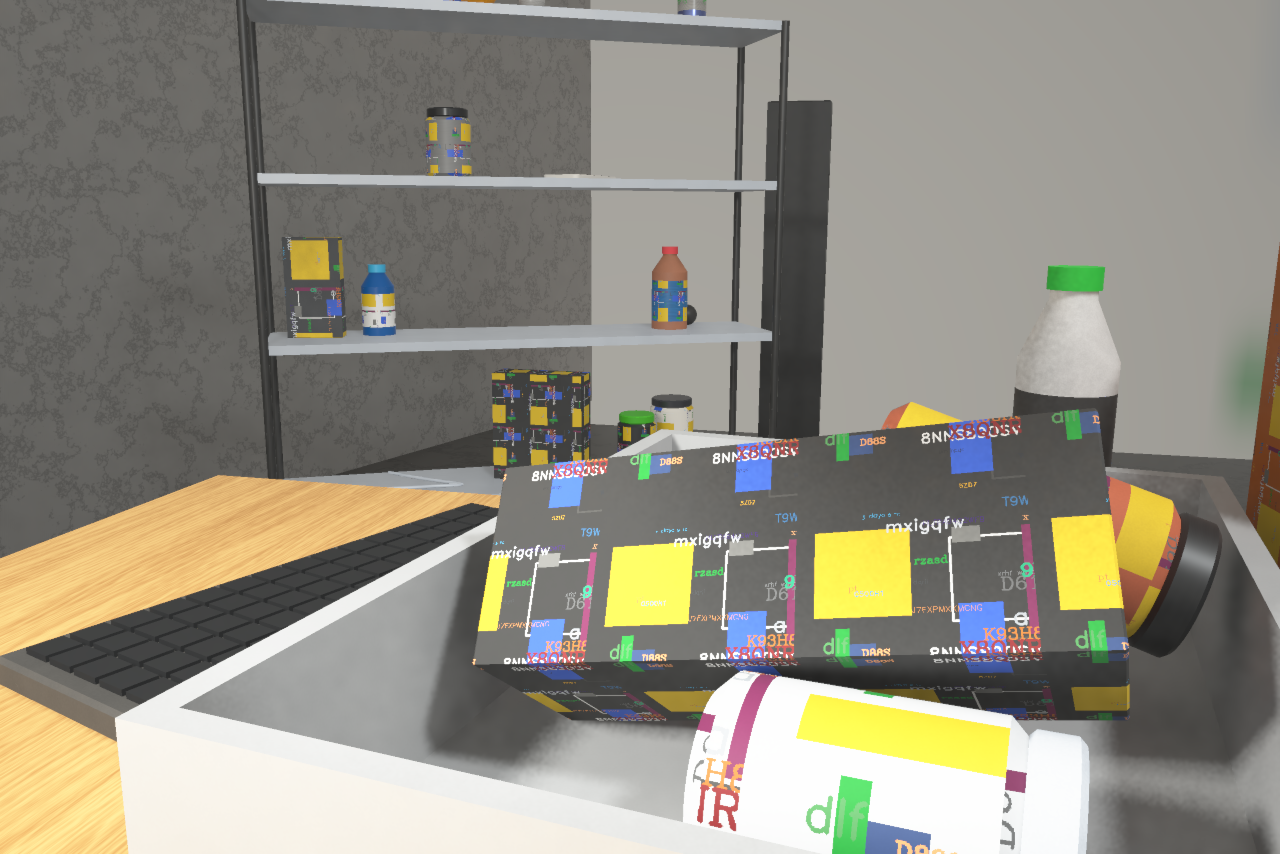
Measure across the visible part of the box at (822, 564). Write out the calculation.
True size ≈ 20.4 cm
Edges: (489, 564), (1117, 564)
Apparent size = 1117 − 489 = 628 px
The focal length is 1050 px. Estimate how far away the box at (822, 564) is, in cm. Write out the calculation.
Distance from the camera = focal length × true size ÷ apparent size = 1050 × 20.4 ÷ 628 = 34.1 cm
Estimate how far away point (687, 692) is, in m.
0.365
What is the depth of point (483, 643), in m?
0.360
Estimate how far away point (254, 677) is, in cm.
30.0
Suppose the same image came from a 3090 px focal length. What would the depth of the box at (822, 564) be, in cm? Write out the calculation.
Distance from the camera = focal length × true size ÷ apparent size = 3090 × 20.4 ÷ 628 = 100.4 cm
